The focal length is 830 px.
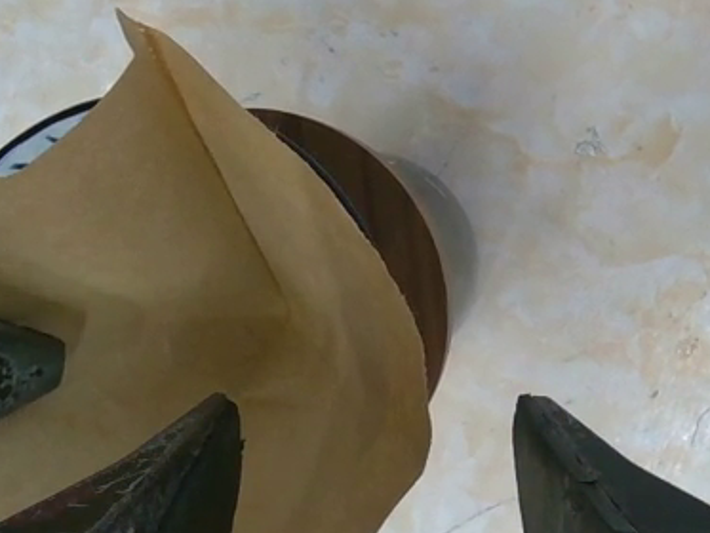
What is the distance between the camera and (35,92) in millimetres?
373

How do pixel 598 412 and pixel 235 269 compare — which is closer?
pixel 235 269

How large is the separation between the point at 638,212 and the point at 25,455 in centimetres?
23.9

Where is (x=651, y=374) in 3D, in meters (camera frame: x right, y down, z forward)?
(0.119, 0.043, 0.322)

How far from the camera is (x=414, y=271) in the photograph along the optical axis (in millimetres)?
194

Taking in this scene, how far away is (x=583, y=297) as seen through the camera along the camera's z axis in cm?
32.6

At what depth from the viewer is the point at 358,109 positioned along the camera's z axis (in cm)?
34.0

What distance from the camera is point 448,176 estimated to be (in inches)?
13.17

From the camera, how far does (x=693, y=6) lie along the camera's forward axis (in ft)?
1.007

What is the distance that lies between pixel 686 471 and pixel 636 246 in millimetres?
93

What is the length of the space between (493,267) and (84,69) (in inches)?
7.72

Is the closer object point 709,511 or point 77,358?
point 709,511

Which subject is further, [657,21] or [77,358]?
[657,21]

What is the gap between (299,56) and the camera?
0.344 m

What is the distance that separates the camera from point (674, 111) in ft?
1.023

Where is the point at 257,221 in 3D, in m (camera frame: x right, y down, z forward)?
(-0.015, -0.007, 0.135)

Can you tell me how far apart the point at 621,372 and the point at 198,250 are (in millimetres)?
230

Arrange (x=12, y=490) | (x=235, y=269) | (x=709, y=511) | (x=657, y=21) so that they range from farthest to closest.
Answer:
(x=657, y=21)
(x=12, y=490)
(x=235, y=269)
(x=709, y=511)

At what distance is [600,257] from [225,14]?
18.4 cm

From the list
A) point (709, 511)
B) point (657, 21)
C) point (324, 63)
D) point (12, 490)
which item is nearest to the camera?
point (709, 511)

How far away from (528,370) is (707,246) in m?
0.086

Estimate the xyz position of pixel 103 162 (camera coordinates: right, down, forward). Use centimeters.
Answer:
(-4.0, -1.7, 13.6)

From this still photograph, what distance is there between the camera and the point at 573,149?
0.322m
